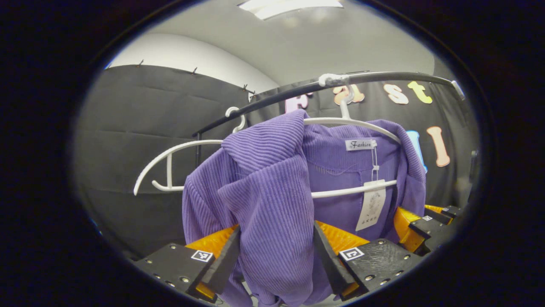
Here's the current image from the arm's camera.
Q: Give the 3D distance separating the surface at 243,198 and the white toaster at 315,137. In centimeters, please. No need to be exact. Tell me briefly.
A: I can't see the white toaster here.
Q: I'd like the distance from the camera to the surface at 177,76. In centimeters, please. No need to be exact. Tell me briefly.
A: Looks like 73 centimeters.
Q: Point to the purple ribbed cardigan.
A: 272,187
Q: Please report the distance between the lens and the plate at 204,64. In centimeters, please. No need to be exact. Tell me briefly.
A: I can't see the plate here.
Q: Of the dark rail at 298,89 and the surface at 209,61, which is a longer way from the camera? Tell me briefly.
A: The surface at 209,61, by depth.
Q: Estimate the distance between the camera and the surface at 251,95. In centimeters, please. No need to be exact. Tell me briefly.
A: 132 centimeters.
